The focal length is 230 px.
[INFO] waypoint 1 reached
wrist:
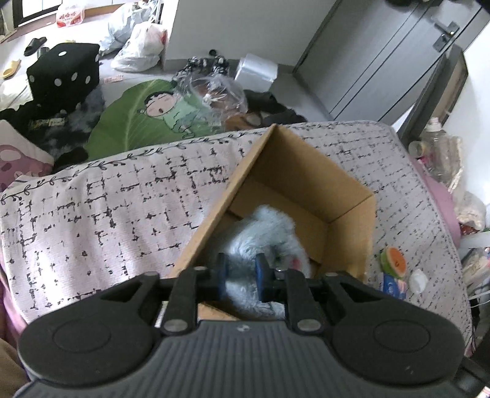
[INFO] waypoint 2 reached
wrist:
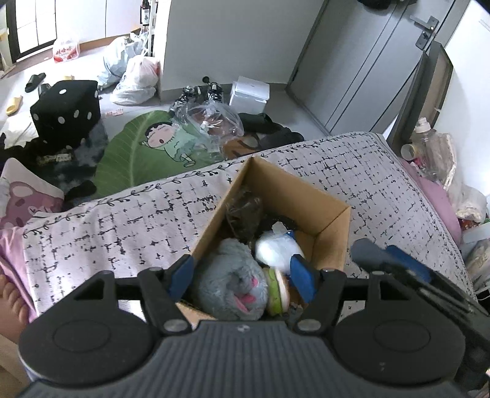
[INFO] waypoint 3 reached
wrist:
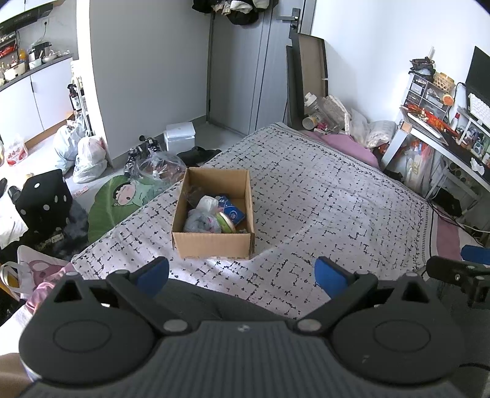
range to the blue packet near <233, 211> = 52cm
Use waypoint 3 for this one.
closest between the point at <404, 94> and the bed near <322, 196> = The bed near <322, 196>
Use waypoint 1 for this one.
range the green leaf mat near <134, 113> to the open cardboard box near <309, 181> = 86cm
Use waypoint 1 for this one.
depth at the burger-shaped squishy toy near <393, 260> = 30cm
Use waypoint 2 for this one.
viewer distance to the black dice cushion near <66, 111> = 66cm
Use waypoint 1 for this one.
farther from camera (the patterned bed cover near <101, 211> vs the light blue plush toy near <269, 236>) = The patterned bed cover
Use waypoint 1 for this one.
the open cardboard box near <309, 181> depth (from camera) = 27cm
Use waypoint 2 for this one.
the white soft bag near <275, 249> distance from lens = 25cm
